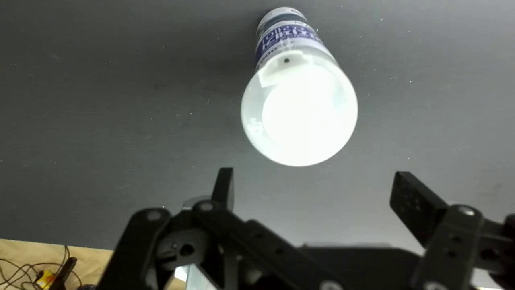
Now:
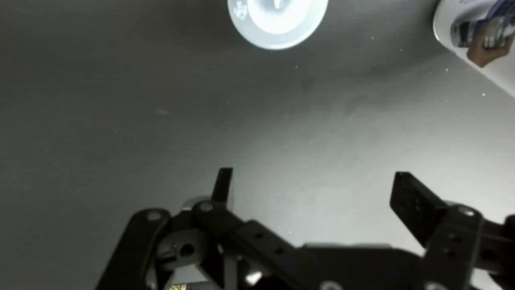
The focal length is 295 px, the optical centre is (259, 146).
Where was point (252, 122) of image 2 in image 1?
[129, 84]
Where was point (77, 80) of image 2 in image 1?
out of view
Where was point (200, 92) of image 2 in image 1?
[86, 46]
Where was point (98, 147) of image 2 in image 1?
out of view
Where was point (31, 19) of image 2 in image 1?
out of view
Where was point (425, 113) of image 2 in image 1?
hidden
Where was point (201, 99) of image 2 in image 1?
[87, 53]
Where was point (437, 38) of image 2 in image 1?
hidden
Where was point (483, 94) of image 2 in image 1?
hidden
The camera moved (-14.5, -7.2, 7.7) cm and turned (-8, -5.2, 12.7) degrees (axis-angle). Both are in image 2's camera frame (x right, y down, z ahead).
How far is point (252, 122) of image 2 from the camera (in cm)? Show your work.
Match in image 1: (129, 84)
Lens distortion: small
Corrected for the turn = (129, 84) rotated by (8, 5.2, -12.7) degrees = (141, 71)
Disparity in x = 141 − 252 = -111 px
Pixels from centre = 141 − 259 = -118 px
Depth = (focal length × move right − pixels from centre × move ahead) ÷ disparity = (295 × (-14.5) − (-118) × 7.7) ÷ (-111) = (-4277.5 − (-908.6)) ÷ (-111) = -3368.9 ÷ (-111) = 30.4 cm
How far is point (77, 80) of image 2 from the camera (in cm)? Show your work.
Match in image 1: out of view, so can't triangulate
Estimated depth ≈ 26.0 cm
